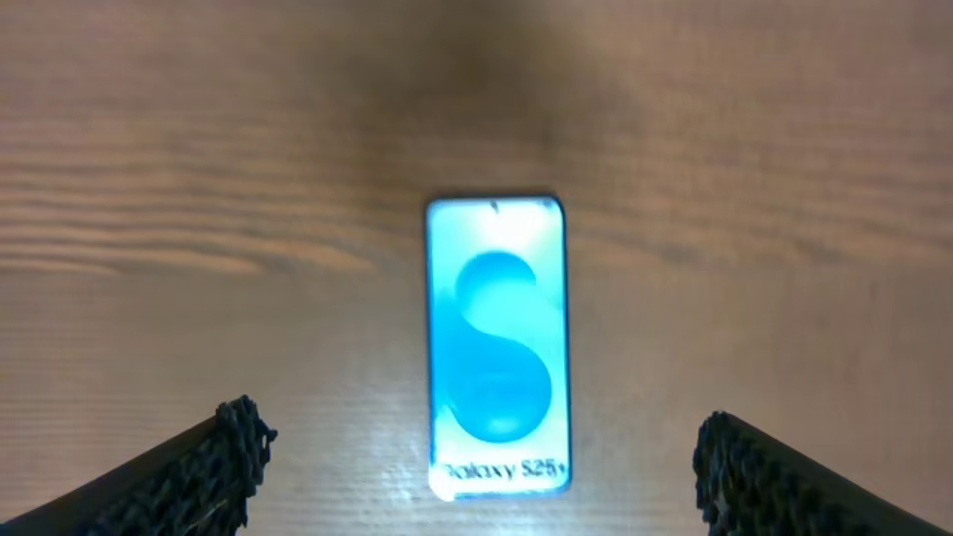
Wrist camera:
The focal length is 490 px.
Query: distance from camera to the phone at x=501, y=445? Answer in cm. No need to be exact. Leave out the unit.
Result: 26
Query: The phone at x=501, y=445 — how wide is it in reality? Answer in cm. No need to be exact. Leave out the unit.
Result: 7
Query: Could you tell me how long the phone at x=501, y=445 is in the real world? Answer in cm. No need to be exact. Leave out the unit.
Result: 16
